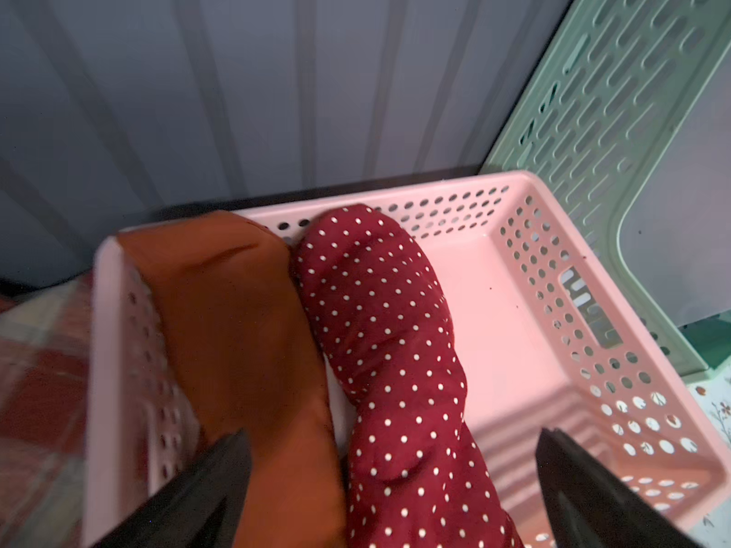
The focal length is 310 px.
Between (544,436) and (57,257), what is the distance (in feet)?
1.111

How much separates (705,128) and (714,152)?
1.5 cm

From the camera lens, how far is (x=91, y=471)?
145mm

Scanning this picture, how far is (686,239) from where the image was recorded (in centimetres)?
19.9

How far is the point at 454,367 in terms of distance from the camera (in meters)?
0.197

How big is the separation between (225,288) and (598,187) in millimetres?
290

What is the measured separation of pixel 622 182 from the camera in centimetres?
21.8

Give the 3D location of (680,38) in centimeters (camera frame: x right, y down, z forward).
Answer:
(19.5, -13.6, 17.4)

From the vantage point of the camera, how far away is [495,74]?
10.19 inches

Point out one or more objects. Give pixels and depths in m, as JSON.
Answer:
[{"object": "rust-orange roll", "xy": [235, 322], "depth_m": 0.205}, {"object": "dark red polka-dot roll", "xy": [378, 331], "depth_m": 0.197}]

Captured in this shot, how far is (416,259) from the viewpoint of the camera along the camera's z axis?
0.769 ft

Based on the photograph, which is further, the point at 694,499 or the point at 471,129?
the point at 471,129

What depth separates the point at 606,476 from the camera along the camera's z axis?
62 mm

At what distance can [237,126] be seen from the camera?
0.224 metres

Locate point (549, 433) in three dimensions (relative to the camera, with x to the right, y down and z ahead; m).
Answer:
(0.051, 0.041, 0.081)

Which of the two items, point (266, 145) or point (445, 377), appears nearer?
point (445, 377)

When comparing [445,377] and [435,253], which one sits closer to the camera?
[445,377]

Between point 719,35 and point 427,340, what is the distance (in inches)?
9.19
